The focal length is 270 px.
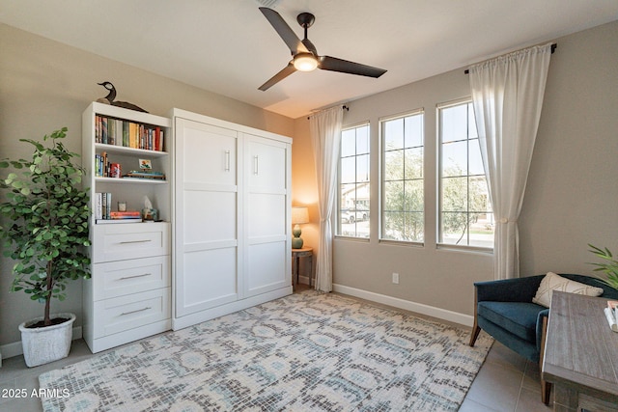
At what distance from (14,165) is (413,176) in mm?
3884

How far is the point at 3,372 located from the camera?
2.12 metres

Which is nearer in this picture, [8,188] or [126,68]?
[8,188]

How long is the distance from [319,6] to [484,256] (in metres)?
2.81

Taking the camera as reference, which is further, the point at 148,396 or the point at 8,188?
the point at 8,188

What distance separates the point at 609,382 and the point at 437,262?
7.83ft

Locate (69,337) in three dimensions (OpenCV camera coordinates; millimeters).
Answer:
(-2059, 1127, 2359)

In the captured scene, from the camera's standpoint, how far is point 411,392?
6.26ft

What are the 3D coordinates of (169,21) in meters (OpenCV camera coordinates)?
(-1.16, -1.54, 2.29)

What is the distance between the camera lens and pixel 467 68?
2.96 metres

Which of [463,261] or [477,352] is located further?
[463,261]

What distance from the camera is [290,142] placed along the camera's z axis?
4090mm

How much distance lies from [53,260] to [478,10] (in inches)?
157

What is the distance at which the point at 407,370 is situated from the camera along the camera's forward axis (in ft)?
7.09

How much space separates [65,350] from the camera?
2316 mm

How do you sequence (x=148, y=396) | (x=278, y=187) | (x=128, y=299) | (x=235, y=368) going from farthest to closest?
1. (x=278, y=187)
2. (x=128, y=299)
3. (x=235, y=368)
4. (x=148, y=396)

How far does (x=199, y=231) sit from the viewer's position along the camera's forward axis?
3.09m

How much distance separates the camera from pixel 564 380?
91 cm

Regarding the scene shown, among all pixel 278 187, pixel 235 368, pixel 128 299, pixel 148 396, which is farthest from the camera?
pixel 278 187

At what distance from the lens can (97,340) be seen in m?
2.41

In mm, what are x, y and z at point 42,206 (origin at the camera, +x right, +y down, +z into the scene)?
(-2145, 0, 2217)

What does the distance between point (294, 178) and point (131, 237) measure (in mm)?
2718

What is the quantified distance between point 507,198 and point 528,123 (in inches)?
28.0
